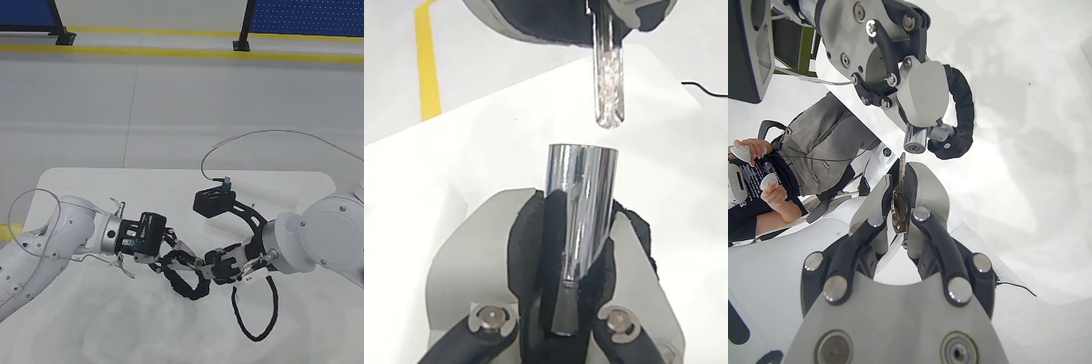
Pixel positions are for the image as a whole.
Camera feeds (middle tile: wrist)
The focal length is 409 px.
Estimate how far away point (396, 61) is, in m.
2.31
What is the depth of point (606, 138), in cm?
50.4
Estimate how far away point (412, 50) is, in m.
2.33
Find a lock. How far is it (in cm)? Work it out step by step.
Position in the image: (580, 202)
Opposite edges: (568, 335), (583, 145)
Span in pixels = sqrt((583 - 568)**2 + (335 - 145)**2) = 191 px
True span ~ 5.0 cm
Depth = focal length * true span / span in pixels = 409 * 5.0 / 191 = 10.7 cm
